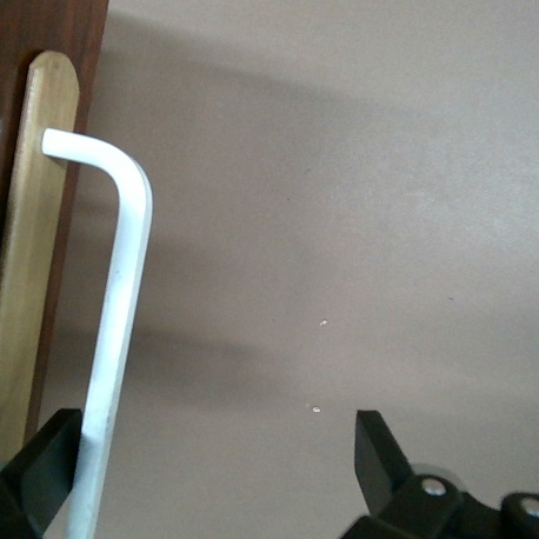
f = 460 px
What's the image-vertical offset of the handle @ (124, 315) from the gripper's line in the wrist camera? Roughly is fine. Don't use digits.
Up fifty millimetres.
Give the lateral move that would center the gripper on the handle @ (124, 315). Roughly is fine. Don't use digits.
Left twenty-five millimetres.
